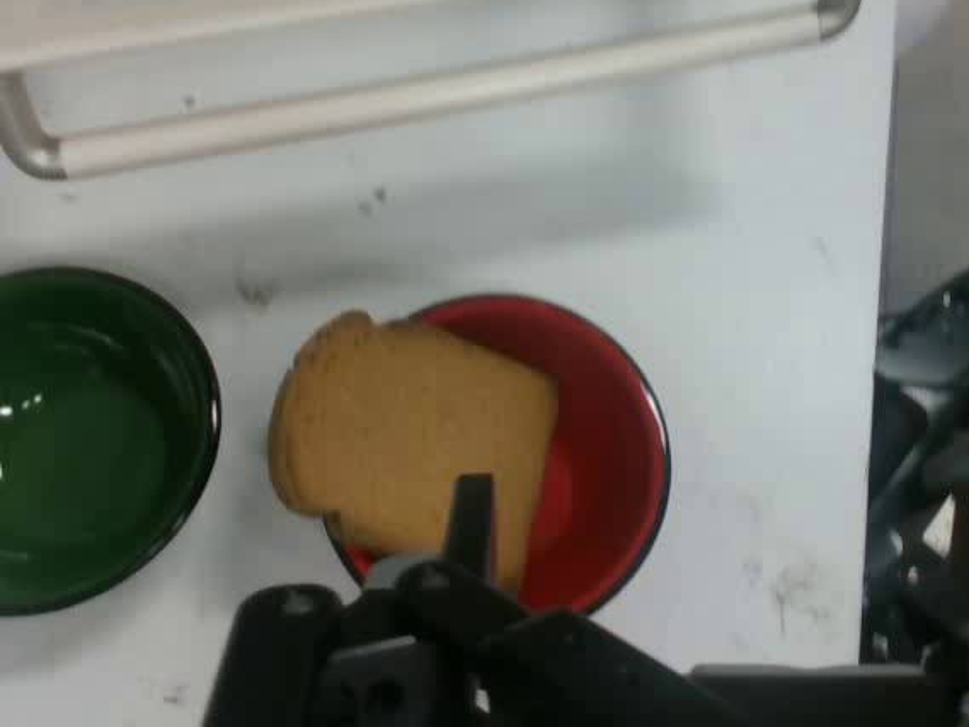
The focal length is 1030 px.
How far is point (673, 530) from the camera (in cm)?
52.5
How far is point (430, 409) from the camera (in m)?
0.47
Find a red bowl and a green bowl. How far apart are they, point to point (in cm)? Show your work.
Red bowl: at (605, 463), depth ≈ 51.9 cm
Green bowl: at (92, 440), depth ≈ 51.4 cm
Offset across the image ≈ 25.4 cm
Depth offset = 51.9 - 51.4 = 0.5 cm
Distance = sqrt(offset across the image^2 + depth offset^2) = sqrt(25.4^2 + 0.5^2) = 25.4 cm
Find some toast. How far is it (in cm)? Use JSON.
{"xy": [411, 453], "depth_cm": 46.5}
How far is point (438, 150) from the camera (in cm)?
58.6
